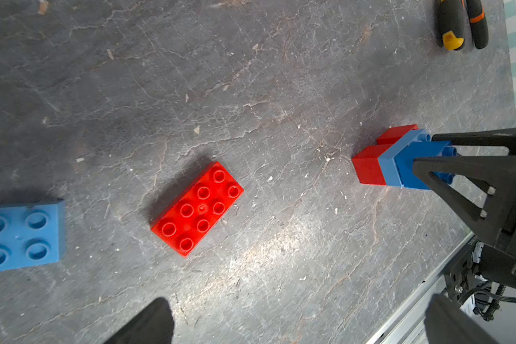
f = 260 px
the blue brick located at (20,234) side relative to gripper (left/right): left
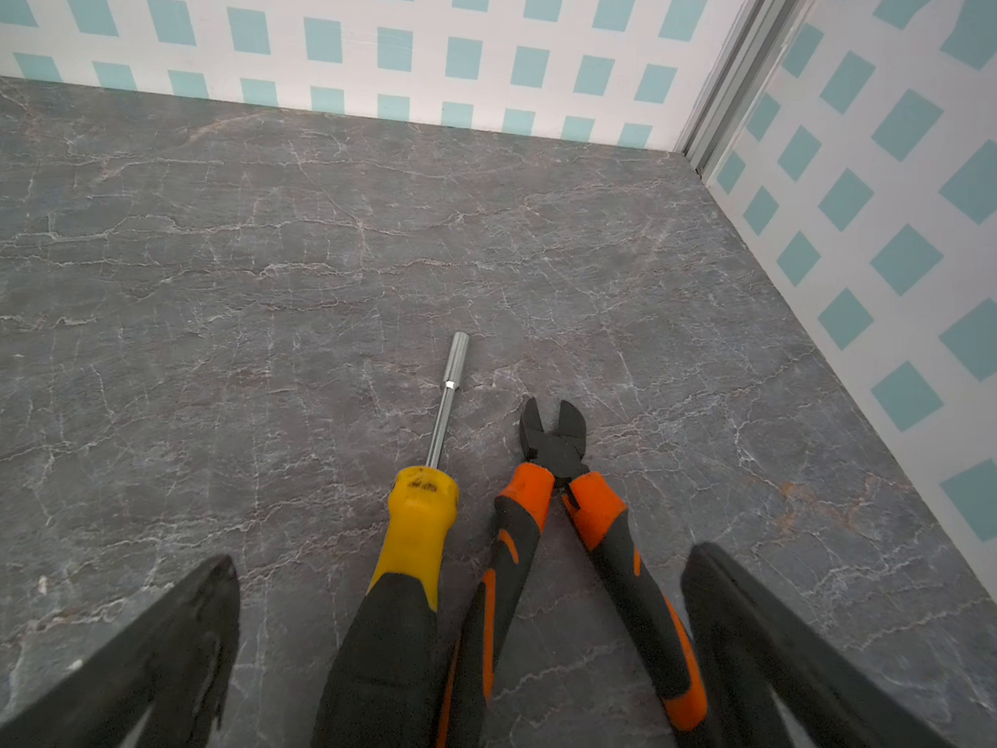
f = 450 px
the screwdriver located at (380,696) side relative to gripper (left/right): left
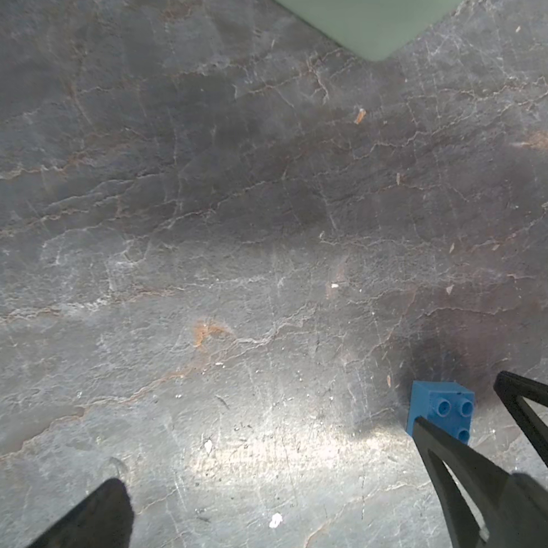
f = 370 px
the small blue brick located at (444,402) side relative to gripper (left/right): right
